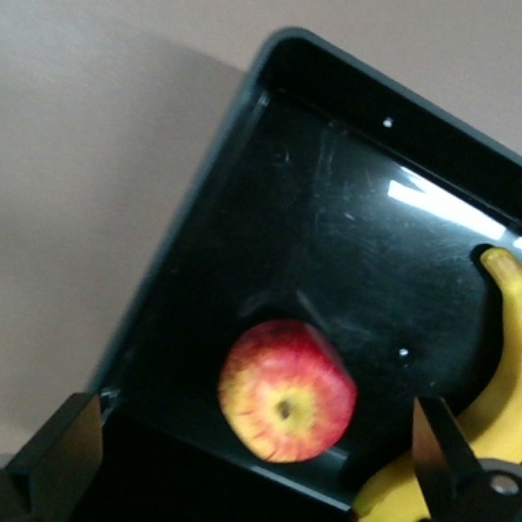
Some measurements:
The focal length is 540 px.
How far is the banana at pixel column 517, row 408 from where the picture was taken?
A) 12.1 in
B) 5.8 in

A

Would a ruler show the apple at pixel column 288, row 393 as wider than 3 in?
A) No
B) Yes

A

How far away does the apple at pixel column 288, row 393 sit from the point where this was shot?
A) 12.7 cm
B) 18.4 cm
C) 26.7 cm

C

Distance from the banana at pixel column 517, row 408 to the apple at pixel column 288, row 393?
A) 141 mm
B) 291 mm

A

